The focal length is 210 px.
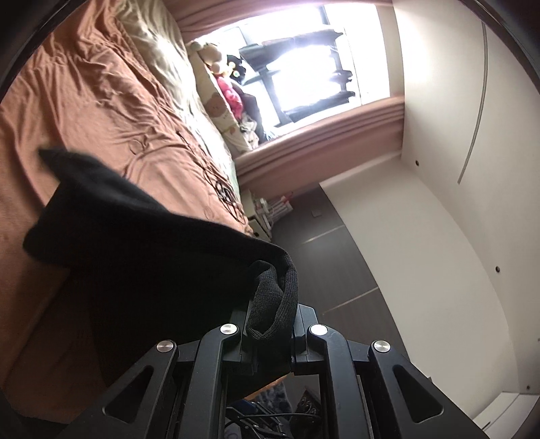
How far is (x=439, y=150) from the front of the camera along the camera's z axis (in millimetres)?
1373

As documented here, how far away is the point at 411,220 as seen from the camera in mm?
1754

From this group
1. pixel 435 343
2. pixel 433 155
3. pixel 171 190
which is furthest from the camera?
pixel 433 155

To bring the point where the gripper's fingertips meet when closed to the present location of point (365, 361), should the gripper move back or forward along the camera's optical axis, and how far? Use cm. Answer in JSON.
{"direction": "back", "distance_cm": 7.2}

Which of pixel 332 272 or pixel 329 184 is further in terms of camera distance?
pixel 329 184

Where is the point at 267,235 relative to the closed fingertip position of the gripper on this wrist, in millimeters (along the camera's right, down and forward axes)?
(-40, -27, 1890)

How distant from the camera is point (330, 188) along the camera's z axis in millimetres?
2275

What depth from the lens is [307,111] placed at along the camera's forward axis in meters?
1.936

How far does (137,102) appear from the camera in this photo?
1.424 feet

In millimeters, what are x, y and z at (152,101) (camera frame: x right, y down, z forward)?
(-425, -476, 539)

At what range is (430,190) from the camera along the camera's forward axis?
6.013ft

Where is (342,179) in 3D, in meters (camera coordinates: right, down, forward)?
(0.832, -0.646, 2.296)

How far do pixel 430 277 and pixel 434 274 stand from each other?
0.171 feet

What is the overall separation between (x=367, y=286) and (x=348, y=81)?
2.159 meters

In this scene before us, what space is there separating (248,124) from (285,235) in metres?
1.150

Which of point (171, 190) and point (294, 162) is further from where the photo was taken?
point (294, 162)

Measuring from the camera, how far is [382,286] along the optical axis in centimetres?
154.1

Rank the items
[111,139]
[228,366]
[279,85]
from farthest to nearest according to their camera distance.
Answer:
[279,85] > [111,139] > [228,366]

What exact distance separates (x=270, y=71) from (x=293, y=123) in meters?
0.660

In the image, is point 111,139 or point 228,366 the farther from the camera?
point 111,139

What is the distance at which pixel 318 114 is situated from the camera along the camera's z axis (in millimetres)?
1932

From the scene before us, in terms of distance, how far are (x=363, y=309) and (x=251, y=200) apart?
1382mm

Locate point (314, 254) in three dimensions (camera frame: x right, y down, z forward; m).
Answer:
(0.397, 0.179, 1.904)

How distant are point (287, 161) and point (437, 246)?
168.8 cm

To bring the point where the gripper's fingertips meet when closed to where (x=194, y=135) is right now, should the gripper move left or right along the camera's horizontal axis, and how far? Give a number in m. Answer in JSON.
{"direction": "left", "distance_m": 0.368}

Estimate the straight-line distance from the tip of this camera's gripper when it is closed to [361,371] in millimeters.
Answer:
80

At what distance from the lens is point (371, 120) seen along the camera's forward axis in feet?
5.588
